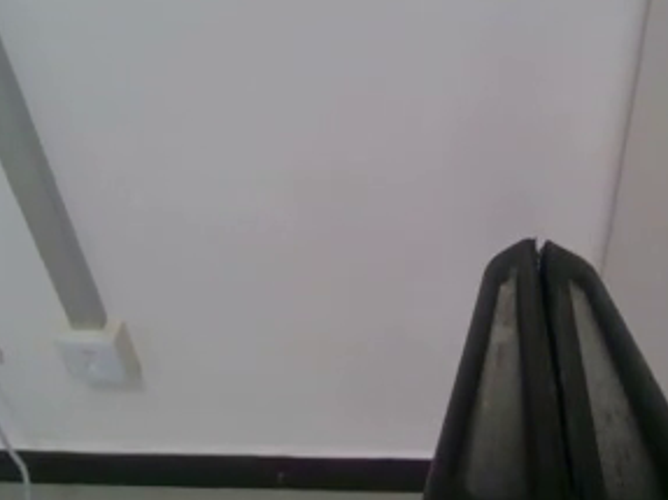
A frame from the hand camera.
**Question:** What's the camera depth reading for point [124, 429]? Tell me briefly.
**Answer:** The range from the camera to point [124, 429] is 112.9 cm.

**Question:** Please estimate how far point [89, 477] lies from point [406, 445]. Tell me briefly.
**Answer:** Point [89, 477] and point [406, 445] are 47.4 cm apart.

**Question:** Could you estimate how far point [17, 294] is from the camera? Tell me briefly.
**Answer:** From the viewpoint of this photo, point [17, 294] is 99.1 cm away.

